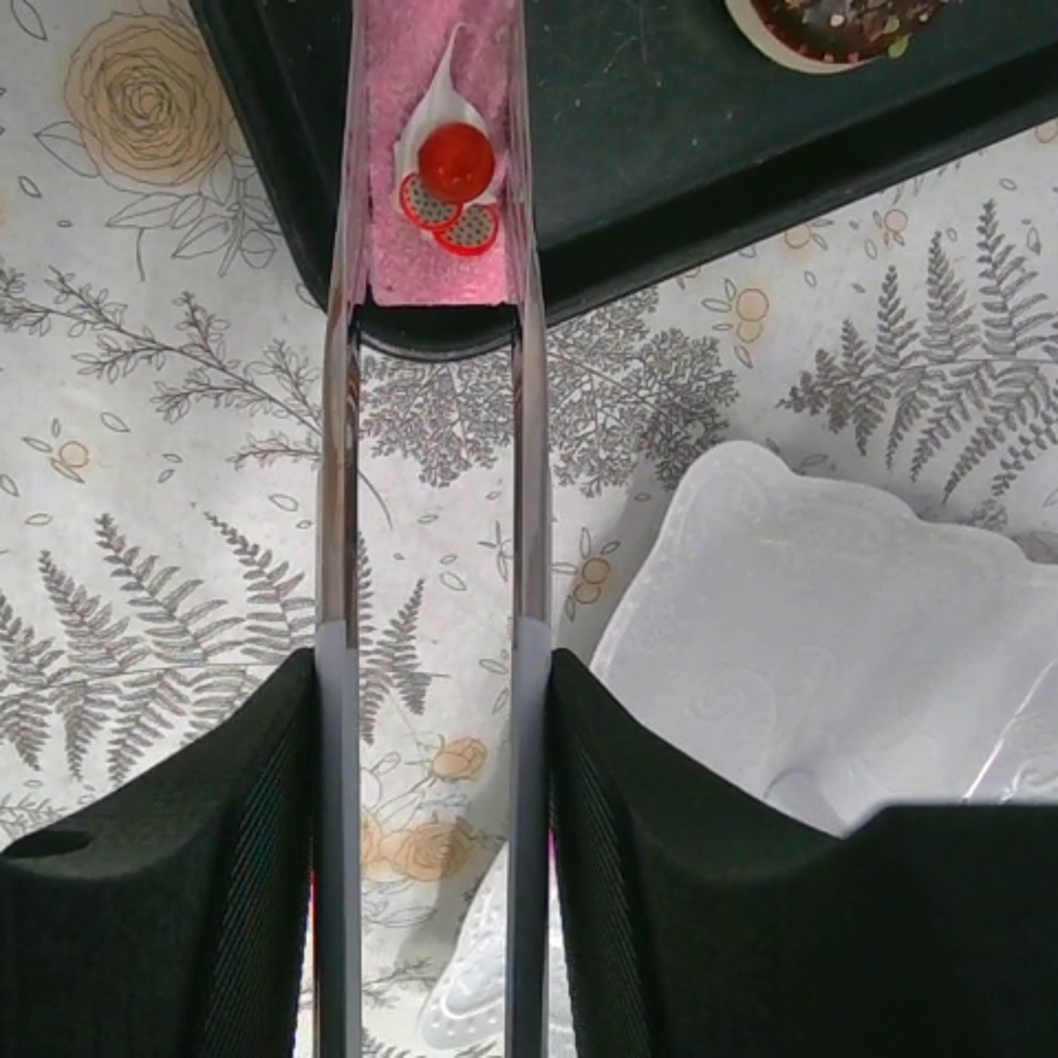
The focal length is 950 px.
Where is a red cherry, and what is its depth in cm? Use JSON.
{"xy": [452, 155], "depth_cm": 16.2}
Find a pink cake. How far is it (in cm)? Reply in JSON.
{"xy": [419, 276], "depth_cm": 16.6}
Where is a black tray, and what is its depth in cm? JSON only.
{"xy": [699, 144], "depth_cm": 26.5}
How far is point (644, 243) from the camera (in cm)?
25.8
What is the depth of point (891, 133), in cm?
26.6
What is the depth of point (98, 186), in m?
0.234
